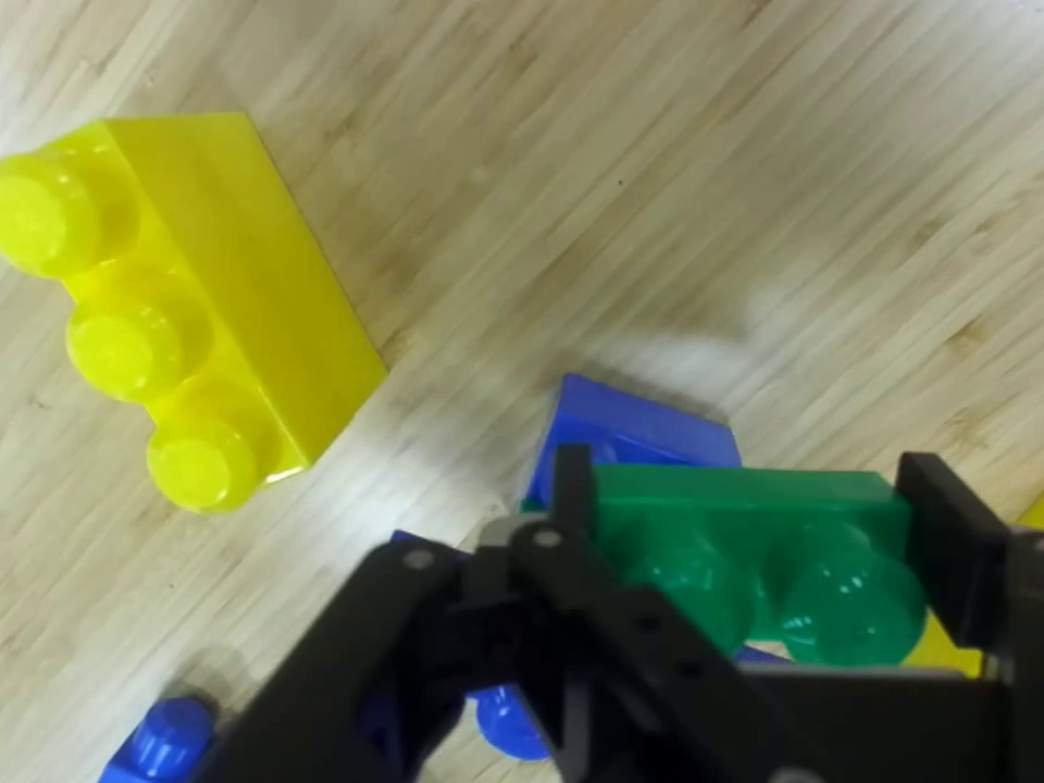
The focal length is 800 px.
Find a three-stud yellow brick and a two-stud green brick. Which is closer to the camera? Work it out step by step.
Three-stud yellow brick: at (144, 210), depth ≈ 18.5 cm
Two-stud green brick: at (767, 547), depth ≈ 14.5 cm
Depths: 14.5 < 18.5
Answer: two-stud green brick
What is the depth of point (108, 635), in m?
0.32
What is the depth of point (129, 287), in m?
0.18
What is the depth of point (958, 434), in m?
0.28
